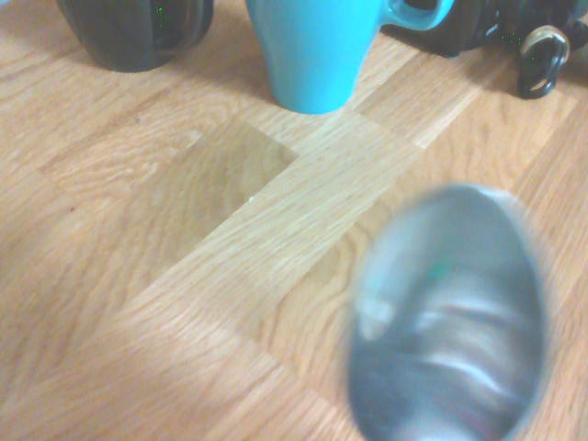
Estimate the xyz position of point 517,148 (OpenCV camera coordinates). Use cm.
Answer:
(12.5, -3.8, 31.6)

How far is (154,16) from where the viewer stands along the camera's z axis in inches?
12.15

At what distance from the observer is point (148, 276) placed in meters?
0.253

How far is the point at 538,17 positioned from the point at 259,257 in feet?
0.797

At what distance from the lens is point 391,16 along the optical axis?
0.908ft

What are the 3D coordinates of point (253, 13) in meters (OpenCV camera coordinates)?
(-0.021, -0.101, 0.280)

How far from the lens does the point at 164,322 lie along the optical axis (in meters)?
0.240

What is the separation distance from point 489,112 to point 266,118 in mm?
132

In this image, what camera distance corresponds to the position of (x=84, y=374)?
8.84 inches

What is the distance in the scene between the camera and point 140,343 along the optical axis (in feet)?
0.766

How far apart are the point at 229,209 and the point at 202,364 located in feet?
0.266

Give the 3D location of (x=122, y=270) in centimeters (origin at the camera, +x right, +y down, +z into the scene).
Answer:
(-7.9, 2.5, 25.5)

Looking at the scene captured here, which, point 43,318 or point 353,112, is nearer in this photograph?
point 43,318

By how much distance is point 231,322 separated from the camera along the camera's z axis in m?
0.241

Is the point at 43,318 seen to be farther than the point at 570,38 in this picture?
No

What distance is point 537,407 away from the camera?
0.225 m

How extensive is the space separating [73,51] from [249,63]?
0.109 metres

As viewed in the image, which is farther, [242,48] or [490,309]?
[242,48]

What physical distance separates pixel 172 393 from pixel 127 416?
1.8cm

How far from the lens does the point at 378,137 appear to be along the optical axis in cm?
31.6

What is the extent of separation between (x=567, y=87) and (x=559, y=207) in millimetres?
104
